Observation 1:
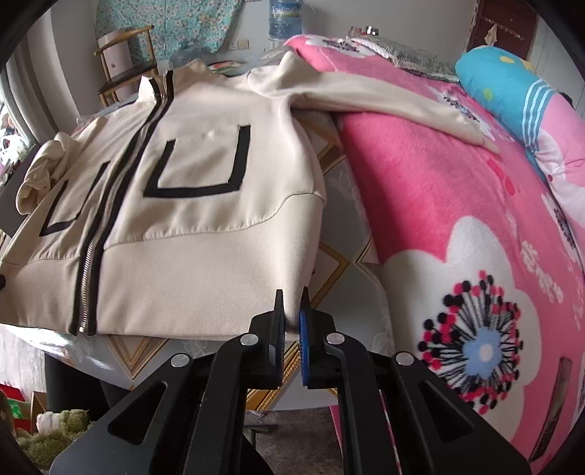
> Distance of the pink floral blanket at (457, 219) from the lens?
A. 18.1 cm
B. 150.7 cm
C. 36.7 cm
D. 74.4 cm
A.
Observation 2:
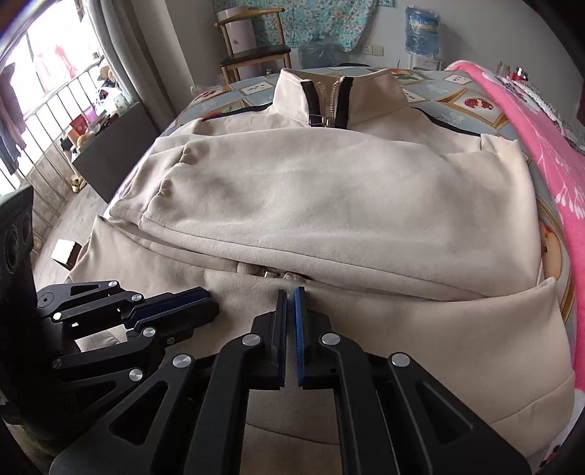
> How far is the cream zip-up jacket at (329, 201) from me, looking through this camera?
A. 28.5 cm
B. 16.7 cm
B.
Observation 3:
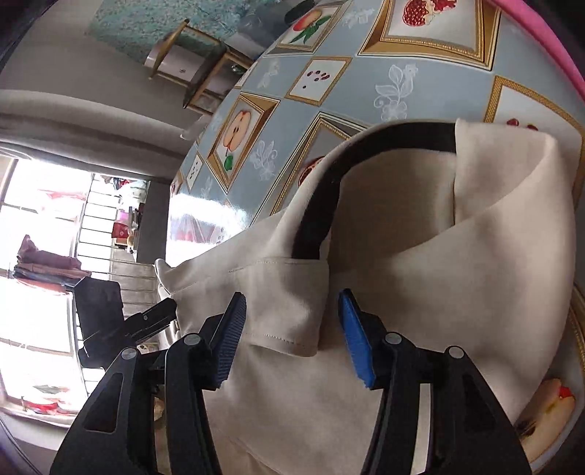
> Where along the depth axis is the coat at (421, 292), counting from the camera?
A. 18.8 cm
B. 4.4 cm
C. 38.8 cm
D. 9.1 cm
D.
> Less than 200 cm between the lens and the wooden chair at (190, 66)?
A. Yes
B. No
A.
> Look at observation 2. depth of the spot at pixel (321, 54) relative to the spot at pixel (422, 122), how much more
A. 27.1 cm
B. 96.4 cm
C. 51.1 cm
B.
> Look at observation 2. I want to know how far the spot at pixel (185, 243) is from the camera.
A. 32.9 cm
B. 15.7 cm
B.
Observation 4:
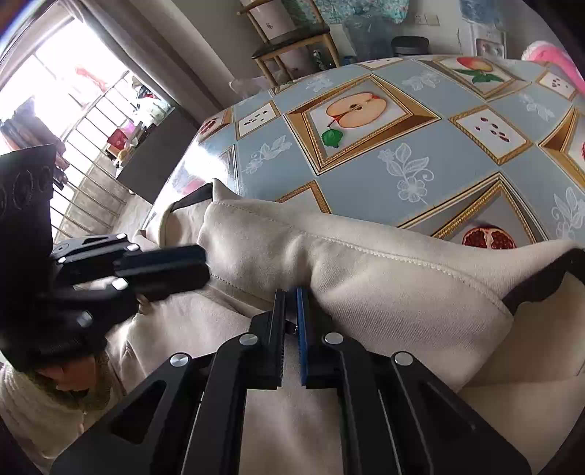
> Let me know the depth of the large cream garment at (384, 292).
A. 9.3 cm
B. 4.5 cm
A.
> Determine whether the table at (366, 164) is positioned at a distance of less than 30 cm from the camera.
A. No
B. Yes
B.
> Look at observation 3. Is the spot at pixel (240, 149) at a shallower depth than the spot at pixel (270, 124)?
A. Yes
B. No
B.
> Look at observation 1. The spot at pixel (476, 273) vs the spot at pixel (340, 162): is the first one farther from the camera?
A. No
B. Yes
A.
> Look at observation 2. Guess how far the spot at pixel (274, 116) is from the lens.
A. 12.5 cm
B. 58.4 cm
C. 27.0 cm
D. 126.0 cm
C.
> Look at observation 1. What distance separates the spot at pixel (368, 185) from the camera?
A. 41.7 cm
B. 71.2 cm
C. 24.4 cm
C.
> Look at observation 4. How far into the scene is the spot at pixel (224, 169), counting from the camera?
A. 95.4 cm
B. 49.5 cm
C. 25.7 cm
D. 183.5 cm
C.
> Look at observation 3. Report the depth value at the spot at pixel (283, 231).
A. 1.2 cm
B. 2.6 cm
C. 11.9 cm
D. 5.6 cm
C.
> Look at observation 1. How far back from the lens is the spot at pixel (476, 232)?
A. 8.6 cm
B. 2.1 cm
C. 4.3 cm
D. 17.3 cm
D.
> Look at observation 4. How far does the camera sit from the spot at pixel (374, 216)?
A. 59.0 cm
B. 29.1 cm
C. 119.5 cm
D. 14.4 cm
D.
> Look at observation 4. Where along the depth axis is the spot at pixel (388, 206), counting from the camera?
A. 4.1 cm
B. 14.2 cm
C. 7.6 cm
B.
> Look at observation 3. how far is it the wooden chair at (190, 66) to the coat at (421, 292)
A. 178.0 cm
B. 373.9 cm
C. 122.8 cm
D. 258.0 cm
A.
